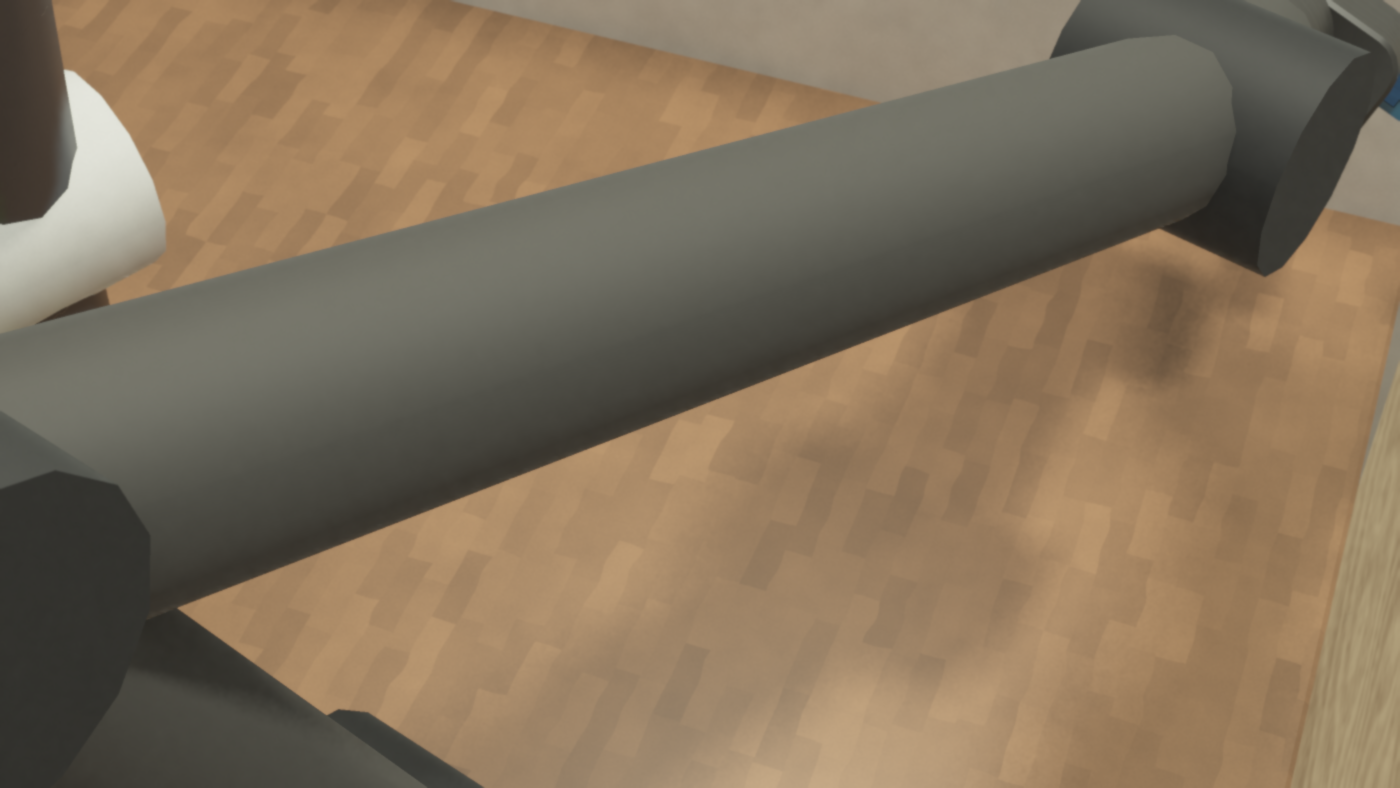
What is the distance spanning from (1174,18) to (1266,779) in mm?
279

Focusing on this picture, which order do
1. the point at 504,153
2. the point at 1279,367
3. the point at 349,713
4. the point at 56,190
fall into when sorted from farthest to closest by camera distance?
the point at 504,153 → the point at 1279,367 → the point at 56,190 → the point at 349,713

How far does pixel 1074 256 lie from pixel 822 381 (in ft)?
1.056

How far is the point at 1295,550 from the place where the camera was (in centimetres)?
88.6

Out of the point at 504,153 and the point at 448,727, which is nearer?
the point at 448,727

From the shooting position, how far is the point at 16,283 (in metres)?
0.789

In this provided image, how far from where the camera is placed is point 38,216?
78.7 cm

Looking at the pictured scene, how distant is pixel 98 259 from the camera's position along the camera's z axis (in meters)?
0.807

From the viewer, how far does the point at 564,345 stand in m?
0.464

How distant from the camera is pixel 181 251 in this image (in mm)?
989

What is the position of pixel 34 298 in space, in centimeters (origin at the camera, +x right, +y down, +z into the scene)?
(-22.3, -3.2, 79.8)

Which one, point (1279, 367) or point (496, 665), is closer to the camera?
point (496, 665)

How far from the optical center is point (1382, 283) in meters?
0.987

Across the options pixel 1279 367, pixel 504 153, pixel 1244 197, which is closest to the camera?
pixel 1244 197

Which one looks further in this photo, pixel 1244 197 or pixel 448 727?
pixel 448 727

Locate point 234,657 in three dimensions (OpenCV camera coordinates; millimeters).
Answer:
(-93, 53, 476)

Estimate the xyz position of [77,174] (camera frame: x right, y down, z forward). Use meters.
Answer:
(-0.208, -0.073, 0.795)

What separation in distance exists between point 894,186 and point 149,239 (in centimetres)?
35.8

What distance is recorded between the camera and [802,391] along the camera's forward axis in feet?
3.080

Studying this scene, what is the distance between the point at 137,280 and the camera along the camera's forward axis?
3.205 feet

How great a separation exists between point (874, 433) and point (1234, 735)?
0.184 m

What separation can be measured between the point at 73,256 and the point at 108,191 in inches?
0.98

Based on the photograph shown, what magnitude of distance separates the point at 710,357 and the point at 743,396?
0.436 metres
